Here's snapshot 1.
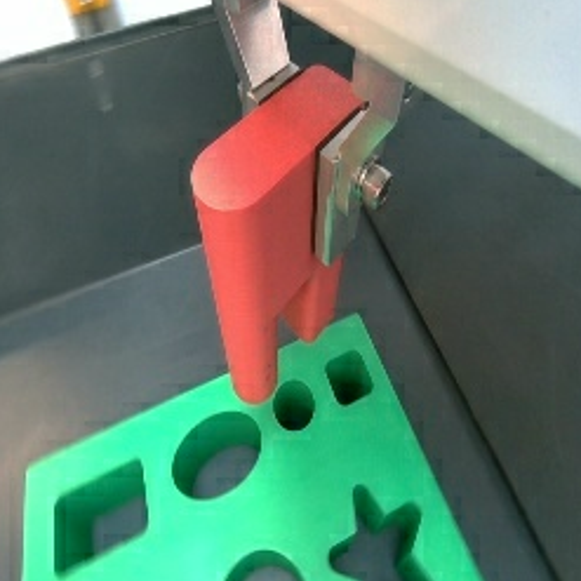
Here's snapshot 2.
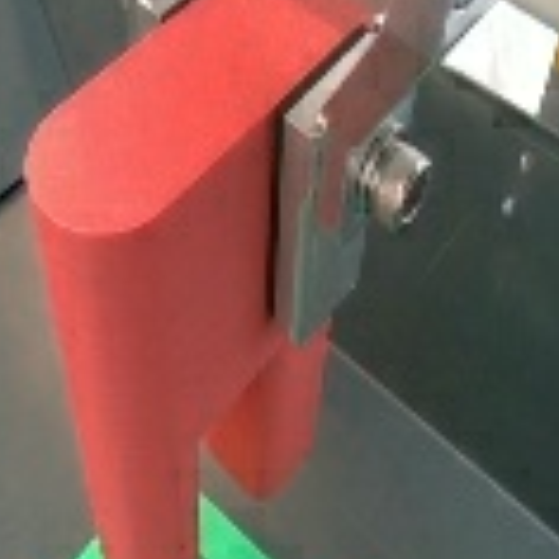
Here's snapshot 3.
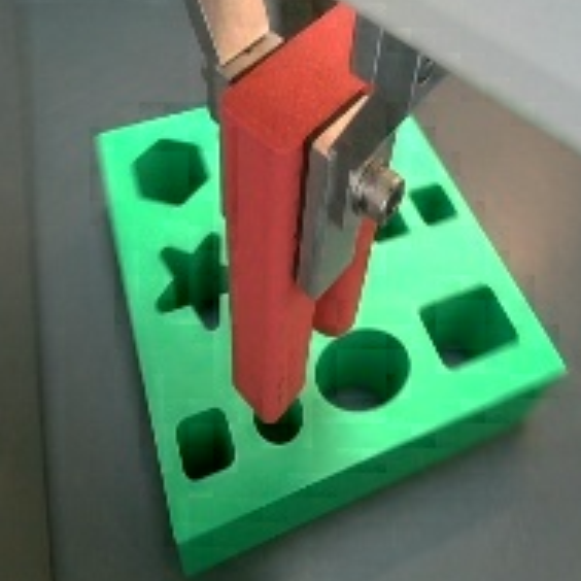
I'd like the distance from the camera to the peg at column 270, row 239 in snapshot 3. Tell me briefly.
Somewhere near 129 millimetres.
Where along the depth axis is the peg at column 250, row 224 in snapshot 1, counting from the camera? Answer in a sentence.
I'd say 103 millimetres.
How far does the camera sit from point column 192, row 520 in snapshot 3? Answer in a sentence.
Its depth is about 222 millimetres.
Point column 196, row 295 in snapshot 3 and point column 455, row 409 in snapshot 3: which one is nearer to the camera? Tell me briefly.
Closer: point column 455, row 409 in snapshot 3
